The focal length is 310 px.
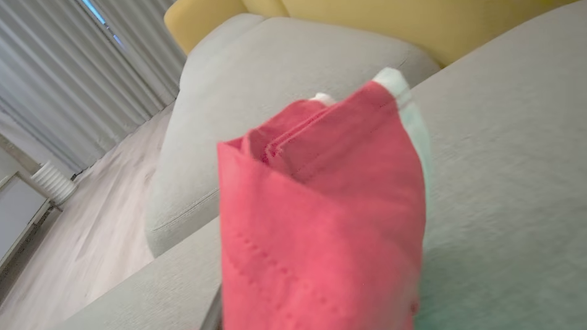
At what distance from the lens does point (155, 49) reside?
313.2cm

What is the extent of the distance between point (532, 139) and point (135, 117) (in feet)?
12.097

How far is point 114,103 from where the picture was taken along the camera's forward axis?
3222mm

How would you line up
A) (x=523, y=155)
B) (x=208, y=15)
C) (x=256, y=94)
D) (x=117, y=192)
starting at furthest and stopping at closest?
(x=208, y=15) > (x=117, y=192) > (x=256, y=94) > (x=523, y=155)

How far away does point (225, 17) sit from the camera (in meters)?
2.399

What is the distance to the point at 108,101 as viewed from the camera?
3196 mm

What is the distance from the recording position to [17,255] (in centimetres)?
225.3

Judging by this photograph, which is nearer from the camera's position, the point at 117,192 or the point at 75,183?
the point at 117,192

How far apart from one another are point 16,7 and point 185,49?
5.754 ft

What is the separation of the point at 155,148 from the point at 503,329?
7.993 ft

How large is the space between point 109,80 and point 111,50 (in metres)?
0.283

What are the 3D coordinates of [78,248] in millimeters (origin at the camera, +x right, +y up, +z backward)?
(-1230, -469, -1578)

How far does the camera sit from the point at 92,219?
72.33 inches

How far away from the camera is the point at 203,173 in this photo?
0.502 m

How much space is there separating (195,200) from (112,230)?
1342 millimetres

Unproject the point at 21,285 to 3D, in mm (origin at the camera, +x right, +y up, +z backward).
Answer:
(-1716, -746, -1648)

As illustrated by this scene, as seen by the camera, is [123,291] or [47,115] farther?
[47,115]

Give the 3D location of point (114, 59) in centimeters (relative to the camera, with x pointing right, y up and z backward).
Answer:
(-180.0, 106.3, -307.1)

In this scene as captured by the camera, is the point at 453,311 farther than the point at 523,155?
No

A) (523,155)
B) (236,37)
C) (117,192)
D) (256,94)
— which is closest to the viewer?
(523,155)

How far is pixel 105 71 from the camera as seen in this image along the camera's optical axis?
3092 millimetres

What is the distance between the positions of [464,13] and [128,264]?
1276 millimetres

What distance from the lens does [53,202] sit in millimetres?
2452
